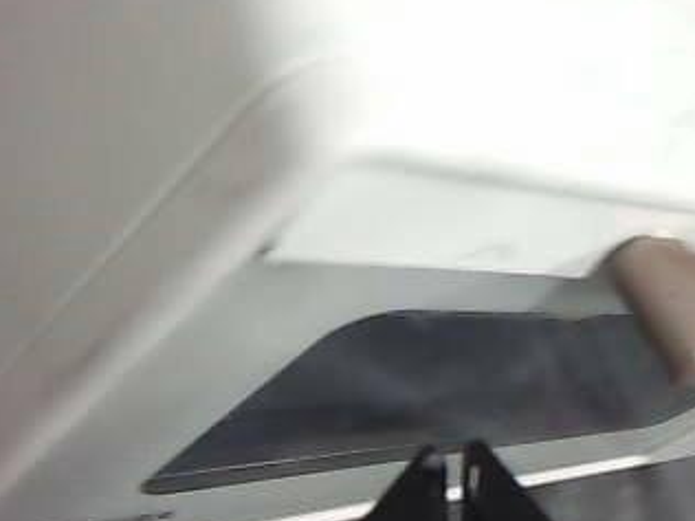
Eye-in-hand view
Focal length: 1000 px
The point at (317, 143) and the point at (80, 462): how much farther off is the second one?
Answer:
Around 73 mm
Which is nearer in depth, the point at (621, 225) or the point at (366, 247)?
Answer:
The point at (366, 247)
How much distance separates the camera from the point at (647, 203)?
Answer:
Around 168 mm
What's the distance from my viewpoint to the point at (322, 478)?
Answer:
Around 277 mm
For this image, determine the depth of the point at (49, 141).
Answer:
Around 166 mm
